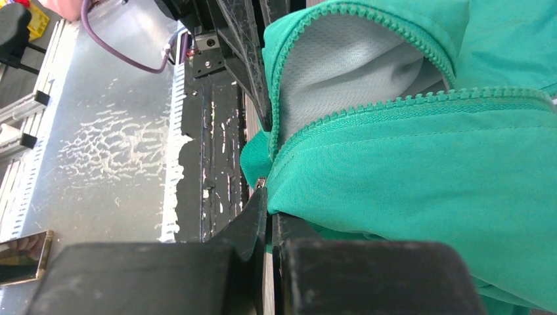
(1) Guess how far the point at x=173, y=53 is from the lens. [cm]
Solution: I'd estimate 54 cm.
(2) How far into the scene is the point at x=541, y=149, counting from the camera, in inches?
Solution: 4 in.
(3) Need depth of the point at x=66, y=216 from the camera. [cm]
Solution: It's about 48 cm away.
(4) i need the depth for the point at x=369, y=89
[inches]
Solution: About 5 in.
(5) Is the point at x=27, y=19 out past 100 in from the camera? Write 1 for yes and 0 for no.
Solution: 0
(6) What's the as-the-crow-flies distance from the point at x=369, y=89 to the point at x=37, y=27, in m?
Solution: About 3.83 m apart.
